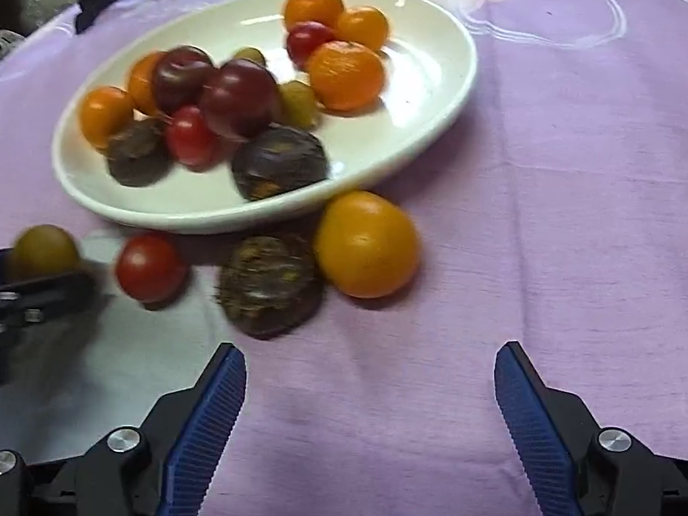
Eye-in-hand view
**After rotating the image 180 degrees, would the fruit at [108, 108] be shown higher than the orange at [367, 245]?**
no

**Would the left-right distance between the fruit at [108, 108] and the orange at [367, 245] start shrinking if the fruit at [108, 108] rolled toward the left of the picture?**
no

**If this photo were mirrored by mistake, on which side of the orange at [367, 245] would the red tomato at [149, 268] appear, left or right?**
right

